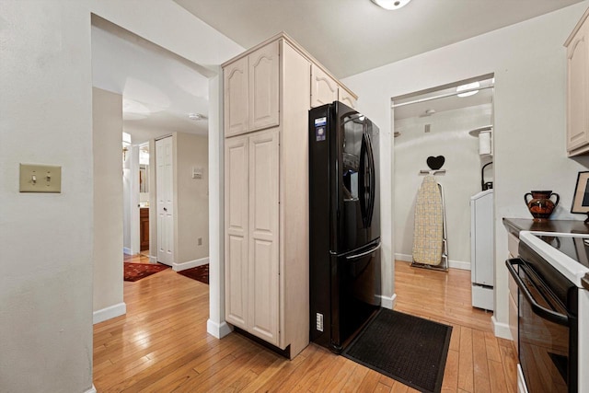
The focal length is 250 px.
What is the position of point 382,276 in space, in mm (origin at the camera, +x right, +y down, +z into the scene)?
(941, 857, 2693)

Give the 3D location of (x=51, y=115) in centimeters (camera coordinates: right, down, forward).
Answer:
(-125, -42, 129)

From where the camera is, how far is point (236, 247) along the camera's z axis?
2.02 meters

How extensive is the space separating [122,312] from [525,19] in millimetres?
4455

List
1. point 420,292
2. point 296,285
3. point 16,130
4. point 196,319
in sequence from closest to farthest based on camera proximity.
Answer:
point 16,130 → point 296,285 → point 196,319 → point 420,292

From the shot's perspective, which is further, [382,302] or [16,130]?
[382,302]

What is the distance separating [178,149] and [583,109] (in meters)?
4.71

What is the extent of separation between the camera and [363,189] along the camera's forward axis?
6.99 ft

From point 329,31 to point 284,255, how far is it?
1.89 m

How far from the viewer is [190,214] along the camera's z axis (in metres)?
4.45

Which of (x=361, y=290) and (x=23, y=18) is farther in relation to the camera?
(x=361, y=290)

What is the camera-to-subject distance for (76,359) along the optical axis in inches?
54.1

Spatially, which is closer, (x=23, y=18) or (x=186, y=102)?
(x=23, y=18)

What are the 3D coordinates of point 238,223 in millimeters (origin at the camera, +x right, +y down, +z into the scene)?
(-445, 213, 2008)

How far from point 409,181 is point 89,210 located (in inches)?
174

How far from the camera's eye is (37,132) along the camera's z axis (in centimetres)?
125

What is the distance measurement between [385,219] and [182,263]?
3.37 m

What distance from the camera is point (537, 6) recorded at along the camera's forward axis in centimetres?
186

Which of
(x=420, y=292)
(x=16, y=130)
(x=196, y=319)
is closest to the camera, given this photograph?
(x=16, y=130)

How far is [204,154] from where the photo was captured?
4703 millimetres

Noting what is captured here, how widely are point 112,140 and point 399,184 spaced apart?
4.27 m

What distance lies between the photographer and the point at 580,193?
176cm

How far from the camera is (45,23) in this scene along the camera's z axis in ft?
4.15
